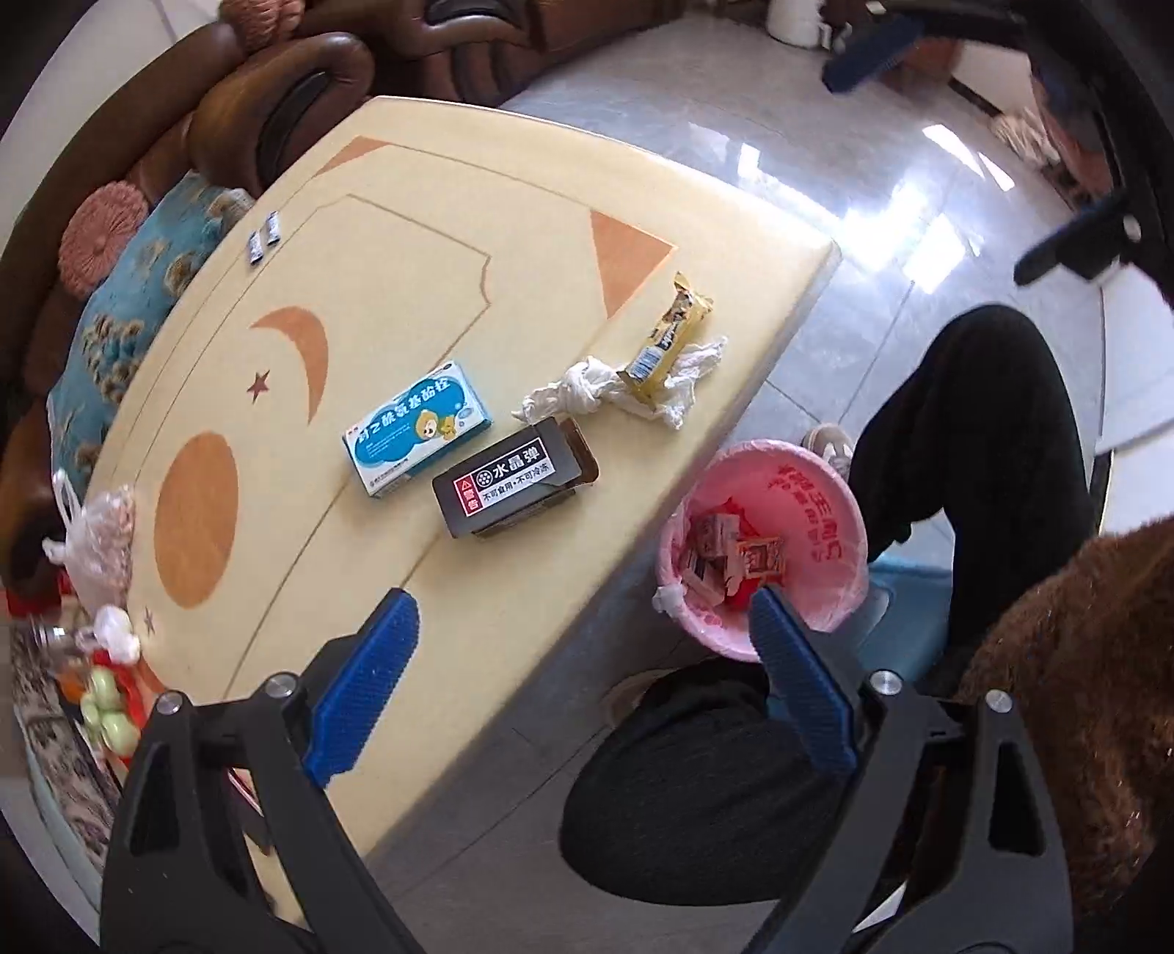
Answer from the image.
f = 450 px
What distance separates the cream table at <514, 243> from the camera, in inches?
Roughly 15.1 in.
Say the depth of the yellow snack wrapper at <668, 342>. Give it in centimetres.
30.6 cm from the camera.
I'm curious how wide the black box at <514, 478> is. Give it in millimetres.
I'd estimate 53 mm.
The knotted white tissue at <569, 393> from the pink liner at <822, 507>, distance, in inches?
They're about 16.1 in apart.
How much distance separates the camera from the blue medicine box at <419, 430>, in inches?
Estimated at 12.8 in.
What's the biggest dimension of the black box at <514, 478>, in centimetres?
It's 11.2 cm long.
